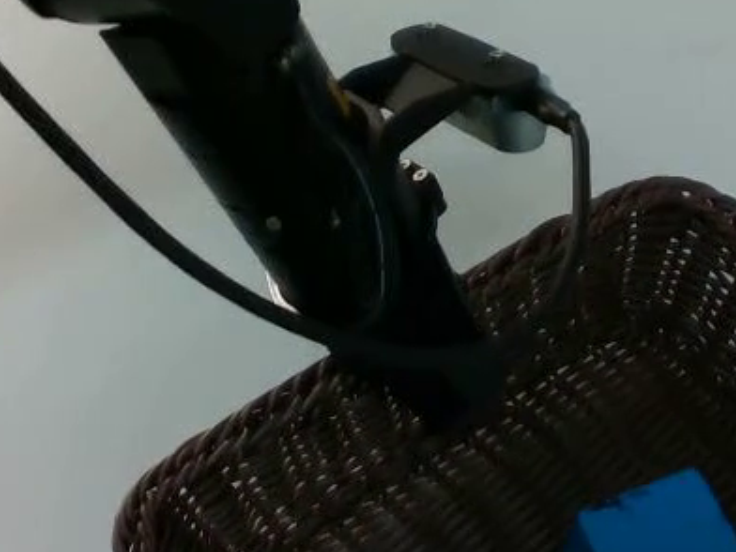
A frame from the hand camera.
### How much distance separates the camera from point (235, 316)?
About 22.0in from the camera.

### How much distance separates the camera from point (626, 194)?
About 19.7in from the camera.

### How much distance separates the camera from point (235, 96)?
About 12.7in from the camera.

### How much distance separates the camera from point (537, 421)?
About 19.7in from the camera.

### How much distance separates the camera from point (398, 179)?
About 14.4in from the camera.

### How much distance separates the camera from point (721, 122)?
About 24.3in from the camera.

